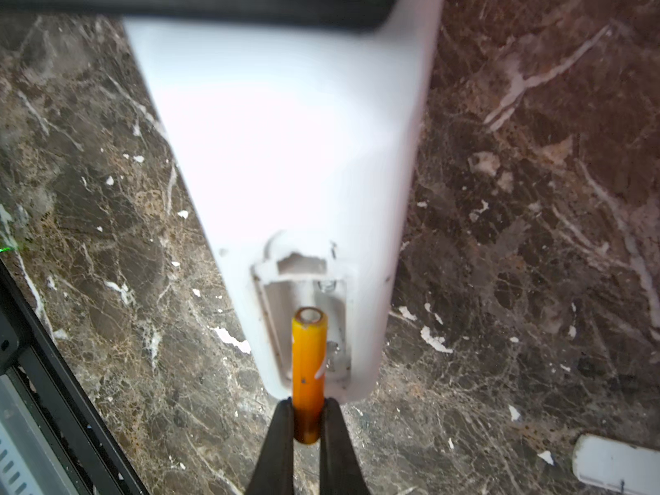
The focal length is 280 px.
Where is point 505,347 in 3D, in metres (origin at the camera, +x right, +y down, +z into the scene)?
(0.102, 0.055, 0.173)

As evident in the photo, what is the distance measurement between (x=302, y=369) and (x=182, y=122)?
2.48 inches

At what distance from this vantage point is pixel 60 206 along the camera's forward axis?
8.32 inches

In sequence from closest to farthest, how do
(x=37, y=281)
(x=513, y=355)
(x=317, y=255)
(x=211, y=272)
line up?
(x=317, y=255)
(x=513, y=355)
(x=211, y=272)
(x=37, y=281)

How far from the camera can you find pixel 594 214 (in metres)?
0.167

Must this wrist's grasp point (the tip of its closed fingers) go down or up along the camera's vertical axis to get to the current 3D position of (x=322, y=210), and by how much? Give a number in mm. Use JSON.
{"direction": "up", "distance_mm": 60}

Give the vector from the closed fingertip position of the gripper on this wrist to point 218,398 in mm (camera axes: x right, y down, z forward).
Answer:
(-74, 52, 104)

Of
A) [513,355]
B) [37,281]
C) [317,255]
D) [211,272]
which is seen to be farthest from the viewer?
[37,281]

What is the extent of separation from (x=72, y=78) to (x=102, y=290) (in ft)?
0.528

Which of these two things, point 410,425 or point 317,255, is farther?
point 410,425

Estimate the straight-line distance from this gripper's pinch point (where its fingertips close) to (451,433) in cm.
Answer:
13.2

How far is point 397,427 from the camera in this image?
0.593ft

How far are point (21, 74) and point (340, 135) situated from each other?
334 mm

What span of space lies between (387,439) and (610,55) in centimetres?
23.9

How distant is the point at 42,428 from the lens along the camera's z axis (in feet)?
0.712

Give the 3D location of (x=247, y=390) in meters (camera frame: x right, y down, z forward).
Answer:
(-0.060, 0.097, 0.193)

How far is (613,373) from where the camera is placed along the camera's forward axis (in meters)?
0.167

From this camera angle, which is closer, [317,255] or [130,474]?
[317,255]

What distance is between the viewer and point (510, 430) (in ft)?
0.568

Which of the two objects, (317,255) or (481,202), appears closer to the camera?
(317,255)

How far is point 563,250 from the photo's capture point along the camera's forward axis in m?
0.169

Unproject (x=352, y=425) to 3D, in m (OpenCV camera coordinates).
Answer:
(0.014, 0.111, 0.184)

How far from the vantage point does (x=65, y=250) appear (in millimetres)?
211

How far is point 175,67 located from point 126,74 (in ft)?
0.771

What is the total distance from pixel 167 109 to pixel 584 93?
0.695ft

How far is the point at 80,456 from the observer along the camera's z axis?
0.214 m

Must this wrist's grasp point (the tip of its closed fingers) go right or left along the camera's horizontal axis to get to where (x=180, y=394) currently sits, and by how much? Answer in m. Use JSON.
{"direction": "left", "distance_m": 0.105}
